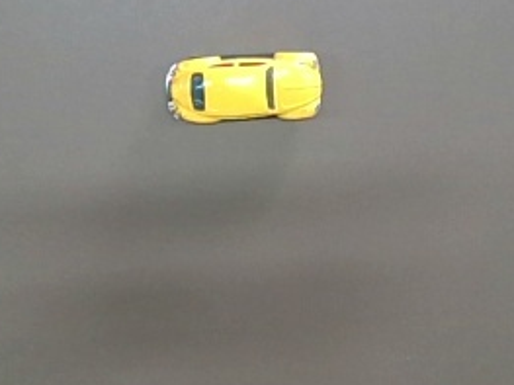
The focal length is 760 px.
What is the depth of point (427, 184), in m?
0.563
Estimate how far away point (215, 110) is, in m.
0.520
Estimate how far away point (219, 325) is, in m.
0.573
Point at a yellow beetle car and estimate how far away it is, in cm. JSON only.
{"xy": [210, 90], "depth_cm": 51.6}
